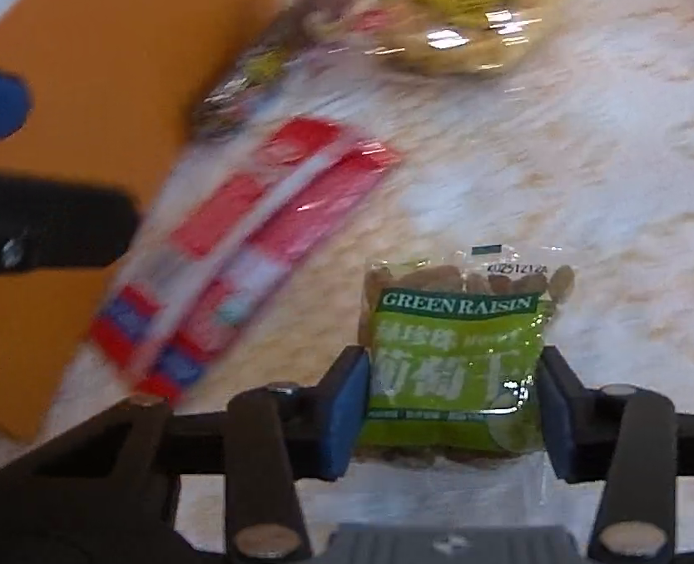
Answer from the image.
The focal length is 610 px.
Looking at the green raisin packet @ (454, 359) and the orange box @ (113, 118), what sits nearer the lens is the green raisin packet.
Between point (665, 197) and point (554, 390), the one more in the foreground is point (554, 390).
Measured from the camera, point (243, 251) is 239 millimetres away.
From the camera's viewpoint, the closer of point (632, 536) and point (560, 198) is point (632, 536).
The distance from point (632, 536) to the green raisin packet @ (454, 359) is 81 millimetres.
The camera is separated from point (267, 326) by 229 millimetres.
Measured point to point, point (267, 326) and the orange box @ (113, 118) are 113 millimetres apart.
